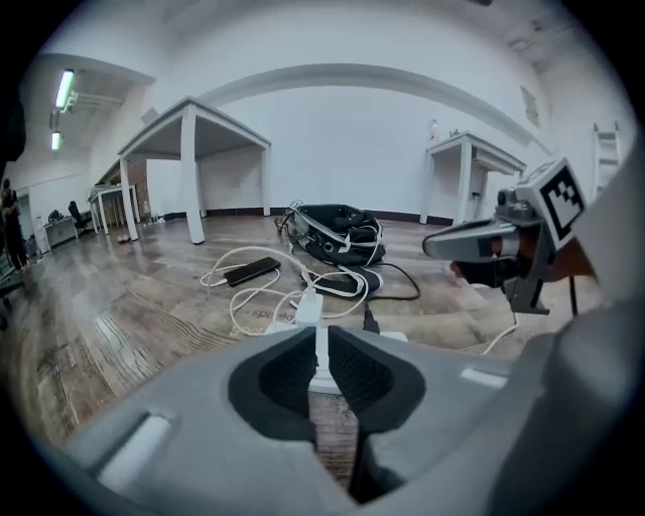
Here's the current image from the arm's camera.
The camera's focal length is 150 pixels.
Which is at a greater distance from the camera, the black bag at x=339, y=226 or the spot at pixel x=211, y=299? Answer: The black bag at x=339, y=226.
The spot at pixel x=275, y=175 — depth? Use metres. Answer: 1.408 metres.
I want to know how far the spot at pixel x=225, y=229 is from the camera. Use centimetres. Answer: 98.7 centimetres.
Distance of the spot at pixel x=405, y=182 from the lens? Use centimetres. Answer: 128.5 centimetres.
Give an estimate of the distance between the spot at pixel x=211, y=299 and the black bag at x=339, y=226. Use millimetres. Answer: 509 millimetres.
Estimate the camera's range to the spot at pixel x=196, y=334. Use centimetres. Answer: 21.9 centimetres.
